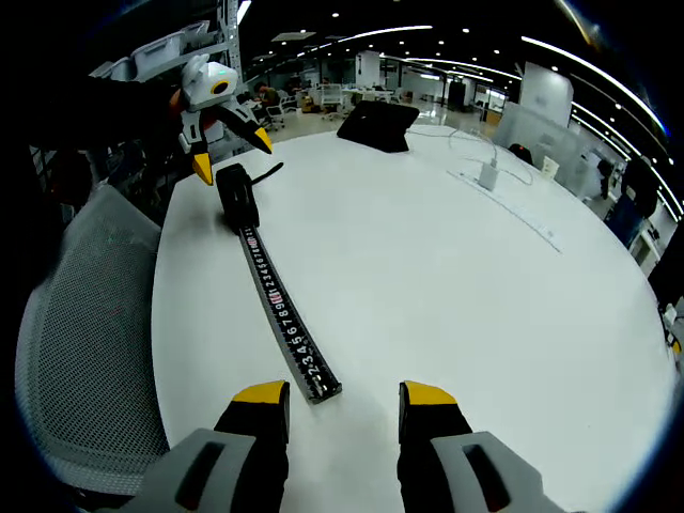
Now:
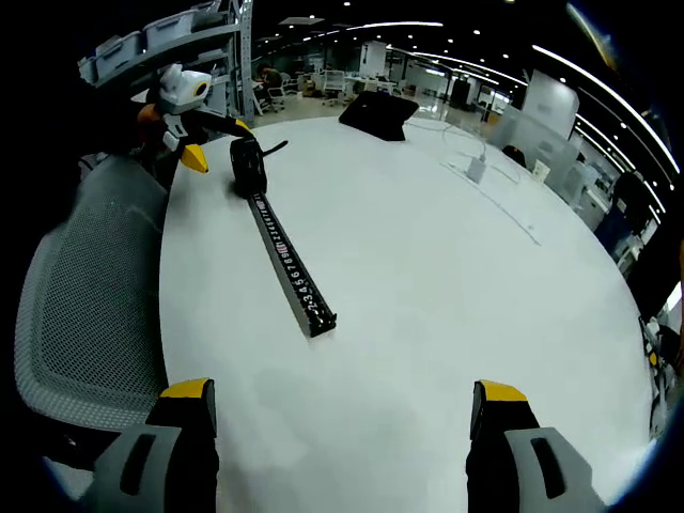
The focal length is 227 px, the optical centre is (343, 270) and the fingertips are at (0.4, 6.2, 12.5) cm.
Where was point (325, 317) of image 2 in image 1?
[329, 384]
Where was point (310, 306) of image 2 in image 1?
[311, 370]
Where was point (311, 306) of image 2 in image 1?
[312, 370]
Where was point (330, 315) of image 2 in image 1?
[335, 382]
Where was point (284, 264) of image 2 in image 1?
[279, 318]
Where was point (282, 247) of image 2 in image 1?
[276, 296]
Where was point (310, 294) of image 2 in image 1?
[310, 355]
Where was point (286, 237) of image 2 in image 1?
[281, 283]
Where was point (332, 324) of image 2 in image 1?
[337, 390]
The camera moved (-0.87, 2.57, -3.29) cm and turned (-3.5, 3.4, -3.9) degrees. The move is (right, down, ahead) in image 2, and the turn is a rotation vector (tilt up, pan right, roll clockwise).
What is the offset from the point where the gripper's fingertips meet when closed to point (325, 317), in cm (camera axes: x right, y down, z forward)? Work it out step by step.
Match in image 1: (329, 384)
Lens distortion: too large to triangulate
Estimated depth ≈ 18.9 cm
Right of the camera = (x − centre x) × depth / focal length = (325 − 343) × 18.9 / 227 = -1.5 cm
Down from the camera = (y − centre y) × depth / focal length = (317 − 270) × 18.9 / 227 = 3.9 cm
From the fingertips = (right, down, depth) − fingertips = (-1.5, 3.9, 18.9) − (0.4, 6.2, 12.5) = (-1.9, -2.3, 6.4) cm
Would the fingertips close on that exact spot? no
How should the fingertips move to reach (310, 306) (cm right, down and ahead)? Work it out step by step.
Match in image 1: (311, 370)
Lens distortion: too large to triangulate
Estimated depth ≈ 19.4 cm
Right of the camera = (x − centre x) × depth / focal length = (310 − 343) × 19.4 / 227 = -2.8 cm
Down from the camera = (y − centre y) × depth / focal length = (306 − 270) × 19.4 / 227 = 3.1 cm
From the fingertips = (right, down, depth) − fingertips = (-2.8, 3.1, 19.4) − (0.4, 6.2, 12.5) = (-3.2, -3.1, 6.9) cm
Would the fingertips close on that exact spot? no
